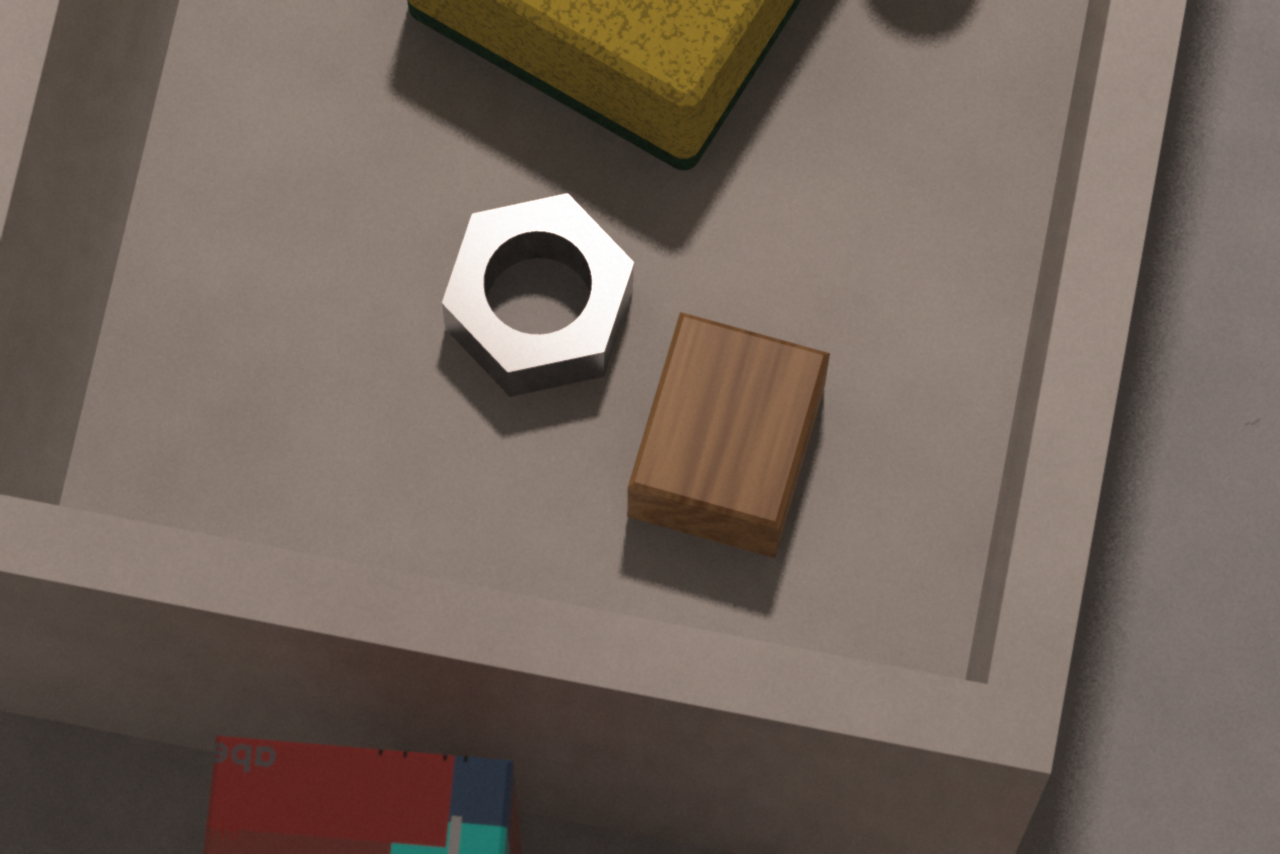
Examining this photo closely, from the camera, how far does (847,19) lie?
3.030 feet

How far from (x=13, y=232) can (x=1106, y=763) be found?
23.4 centimetres

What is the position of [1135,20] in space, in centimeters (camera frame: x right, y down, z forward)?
(8.4, -6.9, 79.9)

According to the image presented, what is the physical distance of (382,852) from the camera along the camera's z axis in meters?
0.694

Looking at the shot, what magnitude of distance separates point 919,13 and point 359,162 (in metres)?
0.113

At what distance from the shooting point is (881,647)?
0.889 meters

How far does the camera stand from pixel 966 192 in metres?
0.914

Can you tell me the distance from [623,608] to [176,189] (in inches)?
4.73

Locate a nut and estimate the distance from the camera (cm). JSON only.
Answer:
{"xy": [519, 242], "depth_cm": 89.8}

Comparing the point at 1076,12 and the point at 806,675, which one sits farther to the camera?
the point at 1076,12

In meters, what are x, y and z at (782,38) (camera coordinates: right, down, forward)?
(0.028, -0.076, 0.922)

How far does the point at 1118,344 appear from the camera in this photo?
2.570 feet

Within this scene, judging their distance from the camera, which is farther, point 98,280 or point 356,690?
point 98,280

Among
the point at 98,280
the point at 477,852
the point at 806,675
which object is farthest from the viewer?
the point at 98,280

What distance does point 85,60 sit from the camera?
834 millimetres

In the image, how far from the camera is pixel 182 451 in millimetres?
899

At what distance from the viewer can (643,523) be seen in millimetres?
896

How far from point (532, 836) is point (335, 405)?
91 mm
